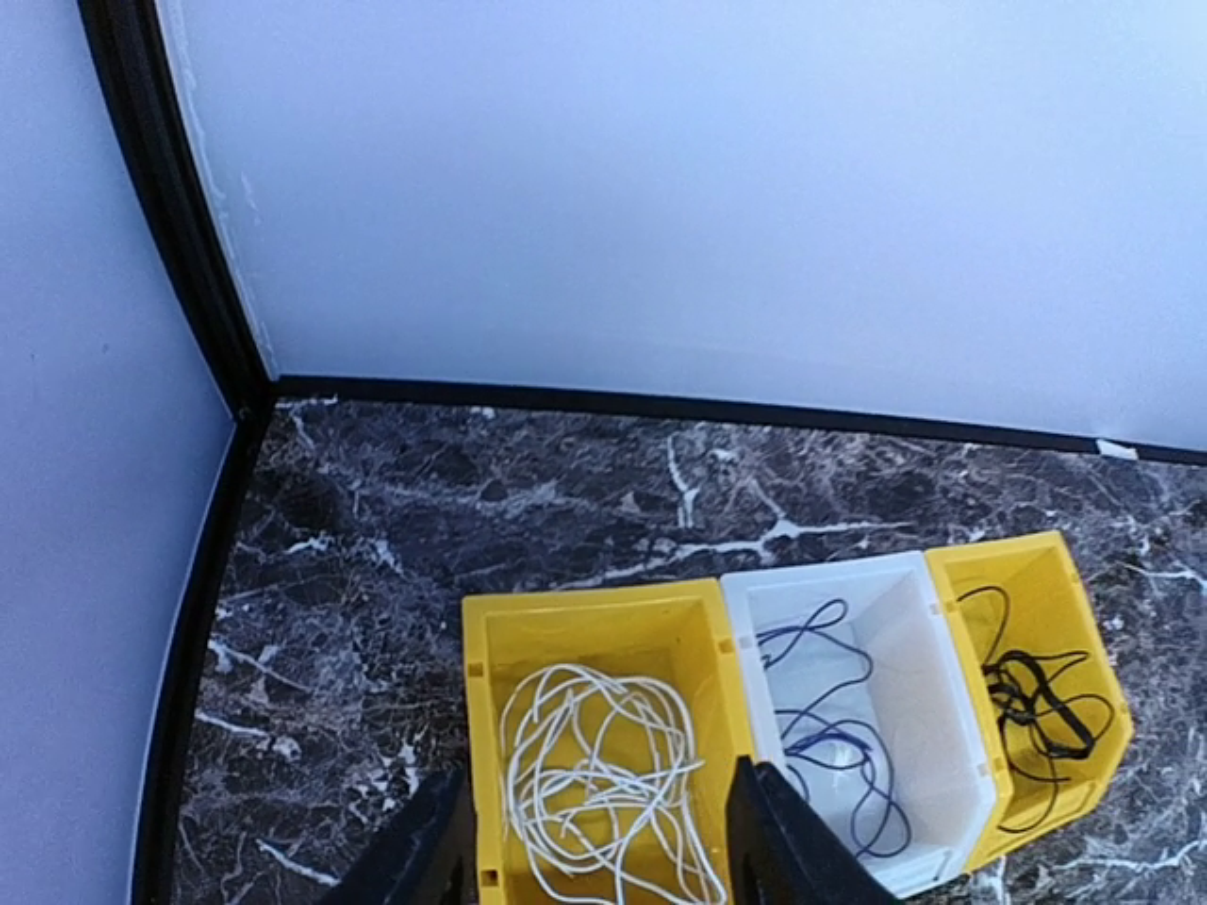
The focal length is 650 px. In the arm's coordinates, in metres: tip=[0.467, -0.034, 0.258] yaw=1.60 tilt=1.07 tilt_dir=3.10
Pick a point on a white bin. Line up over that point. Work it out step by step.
White bin: pixel (915, 702)
Spot straight below the gripper: (540, 849)
Error right in the image ≈ 0.197 m
Error up in the image ≈ 0.063 m
Image right, in the arm's axes = (cos(yaw), sin(yaw)) = (cos(1.60), sin(1.60)) = (-0.029, 1.000)
Image up, in the arm's axes = (-sin(yaw), cos(yaw)) = (-1.000, -0.029)
Move = error right * image right + error up * image up = 0.197 * (-0.029, 1.000) + 0.063 * (-1.000, -0.029) = (-0.069, 0.195) m
New position = tip + move = (0.467, -0.034) + (-0.069, 0.195) = (0.398, 0.161) m
Distance to move = sqrt((-0.069)^2 + 0.195^2) = 0.207 m
Already lined up (within 0.02 m)? 0.207 >= 0.02, so no
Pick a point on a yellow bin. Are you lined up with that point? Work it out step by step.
Yellow bin: pixel (1049, 617)
Spot straight below the gripper: (540, 849)
Error right in the image ≈ 0.308 m
Error up in the image ≈ 0.102 m
Image right, in the arm's axes = (cos(yaw), sin(yaw)) = (cos(1.60), sin(1.60)) = (-0.029, 1.000)
Image up, in the arm's axes = (-sin(yaw), cos(yaw)) = (-1.000, -0.029)
Move = error right * image right + error up * image up = 0.308 * (-0.029, 1.000) + 0.102 * (-1.000, -0.029) = (-0.111, 0.305) m
New position = tip + move = (0.467, -0.034) + (-0.111, 0.305) = (0.356, 0.271) m
Distance to move = sqrt((-0.111)^2 + 0.305^2) = 0.325 m
Lined up (within 0.02 m)? 0.325 >= 0.02, so no
